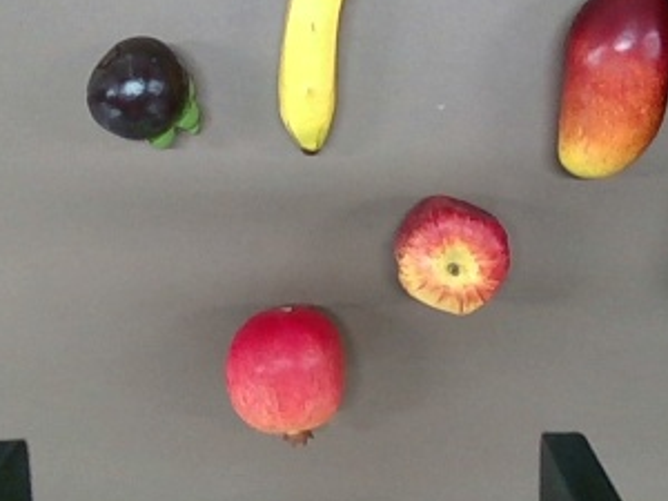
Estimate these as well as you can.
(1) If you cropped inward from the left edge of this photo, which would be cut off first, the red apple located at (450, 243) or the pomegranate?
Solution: the pomegranate
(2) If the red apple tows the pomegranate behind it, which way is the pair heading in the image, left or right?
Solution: right
